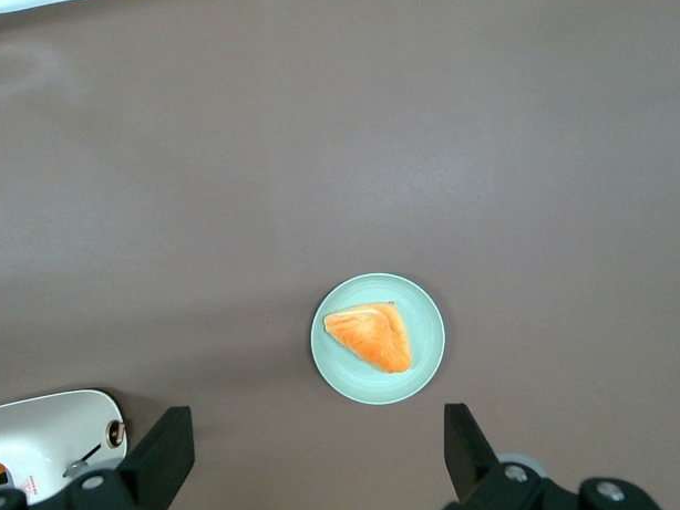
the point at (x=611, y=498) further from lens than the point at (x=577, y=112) no
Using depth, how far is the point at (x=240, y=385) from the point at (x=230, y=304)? 12.8 centimeters
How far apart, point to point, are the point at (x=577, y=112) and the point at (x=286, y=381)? 61.3 centimeters
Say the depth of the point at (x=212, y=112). 65.0 centimeters
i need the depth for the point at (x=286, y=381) 66.8 centimeters
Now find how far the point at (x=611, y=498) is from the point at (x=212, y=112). 67.3 centimeters
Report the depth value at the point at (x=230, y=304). 66.3 centimeters
